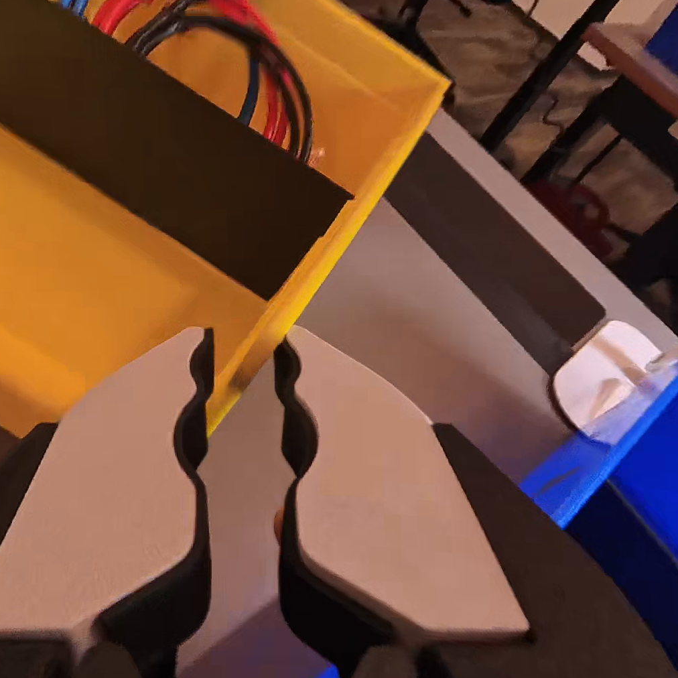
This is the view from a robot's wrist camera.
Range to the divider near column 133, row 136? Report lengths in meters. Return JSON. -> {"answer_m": 0.237}
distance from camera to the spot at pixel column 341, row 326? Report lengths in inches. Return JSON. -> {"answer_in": 12.8}
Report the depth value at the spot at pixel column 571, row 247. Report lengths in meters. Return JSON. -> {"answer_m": 0.545}
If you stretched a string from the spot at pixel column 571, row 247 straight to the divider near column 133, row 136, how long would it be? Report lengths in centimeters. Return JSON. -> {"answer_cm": 42.9}
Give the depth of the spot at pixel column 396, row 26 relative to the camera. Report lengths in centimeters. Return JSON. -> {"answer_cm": 246.9}
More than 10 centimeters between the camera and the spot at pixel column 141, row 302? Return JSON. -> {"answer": true}
